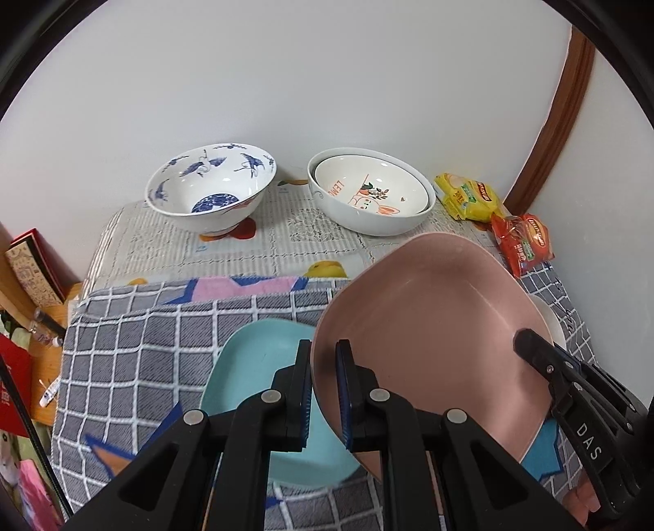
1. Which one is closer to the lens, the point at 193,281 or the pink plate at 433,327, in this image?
The pink plate at 433,327.
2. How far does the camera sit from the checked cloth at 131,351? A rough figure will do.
8 inches.
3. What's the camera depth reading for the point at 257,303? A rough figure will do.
10 inches.
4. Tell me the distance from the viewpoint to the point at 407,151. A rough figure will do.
17 inches.
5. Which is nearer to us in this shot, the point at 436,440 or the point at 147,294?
The point at 436,440.
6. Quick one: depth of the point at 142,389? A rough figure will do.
7 inches.
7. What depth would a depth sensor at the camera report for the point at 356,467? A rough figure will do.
7 inches.
